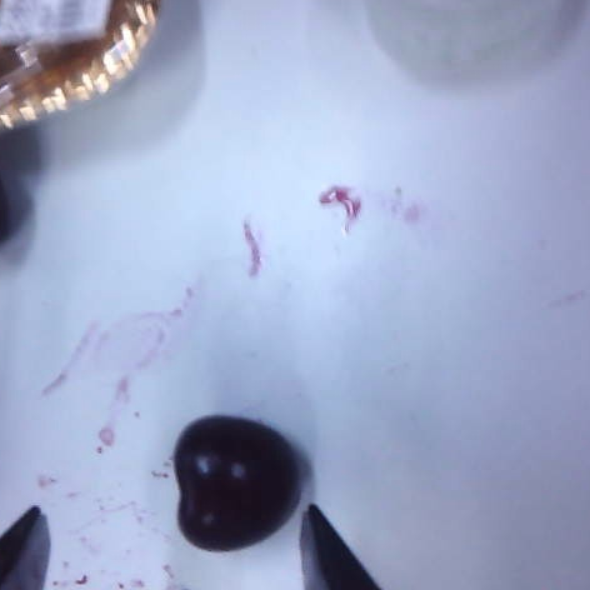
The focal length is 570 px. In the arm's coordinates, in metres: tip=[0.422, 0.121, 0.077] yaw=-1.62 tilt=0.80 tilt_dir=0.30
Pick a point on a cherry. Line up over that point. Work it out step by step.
Cherry: pixel (234, 480)
Spot straight below the gripper: (223, 489)
Error right in the image ≈ 0.003 m
Error up in the image ≈ 0.001 m
Image right, in the arm's axes = (cos(yaw), sin(yaw)) = (cos(-1.62), sin(-1.62)) = (-0.049, -0.999)
Image up, in the arm's axes = (-sin(yaw), cos(yaw)) = (0.999, -0.049)
Move = error right × image right + error up × image up = 0.003 × (-0.049, -0.999) + 0.001 × (0.999, -0.049) = (0.001, -0.003) m
Target = tip + move = (0.422, 0.121) + (0.001, -0.003) = (0.423, 0.118) m
Length of the move = √(0.001² + (-0.003)²) = 0.003 m
Lined up before moving (within 0.02 m)? 0.003 < 0.02, so yes
